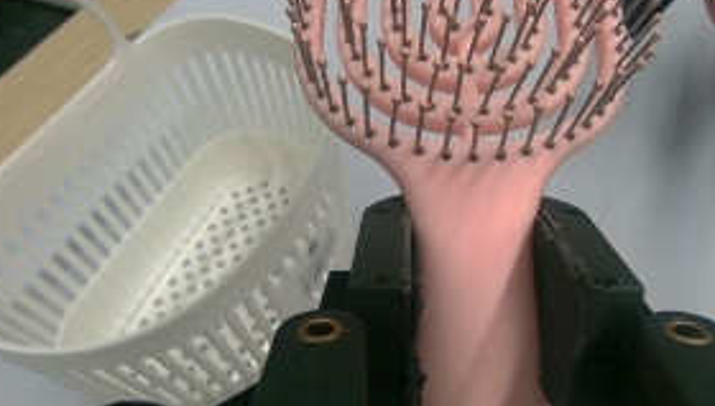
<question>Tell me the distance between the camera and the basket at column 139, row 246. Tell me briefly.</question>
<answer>Roughly 0.29 m from the viewpoint.</answer>
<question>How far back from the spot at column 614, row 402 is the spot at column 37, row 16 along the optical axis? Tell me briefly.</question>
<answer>It's 1.60 m farther away.</answer>
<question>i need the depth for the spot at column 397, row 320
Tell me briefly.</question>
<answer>Around 0.07 m.</answer>
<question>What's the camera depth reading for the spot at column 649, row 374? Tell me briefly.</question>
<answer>0.06 m, roughly.</answer>
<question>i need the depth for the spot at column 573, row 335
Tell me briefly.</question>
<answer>Its depth is about 0.07 m.</answer>
